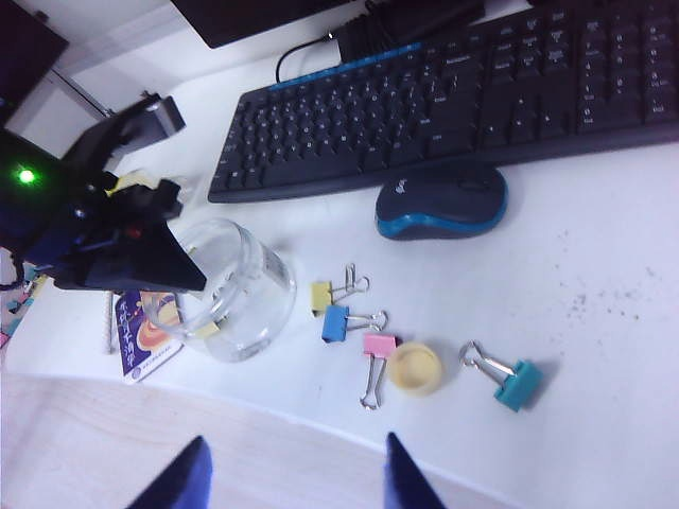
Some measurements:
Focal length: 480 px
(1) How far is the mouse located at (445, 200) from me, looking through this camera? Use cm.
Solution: approximately 32.9 cm
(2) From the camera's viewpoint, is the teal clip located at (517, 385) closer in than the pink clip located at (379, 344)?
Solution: yep
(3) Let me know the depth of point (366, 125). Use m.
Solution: approximately 0.425 m
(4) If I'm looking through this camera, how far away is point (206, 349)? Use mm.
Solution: approximately 393 mm
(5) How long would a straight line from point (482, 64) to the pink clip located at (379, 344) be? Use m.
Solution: approximately 0.238 m
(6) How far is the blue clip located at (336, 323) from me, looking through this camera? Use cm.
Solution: approximately 35.0 cm
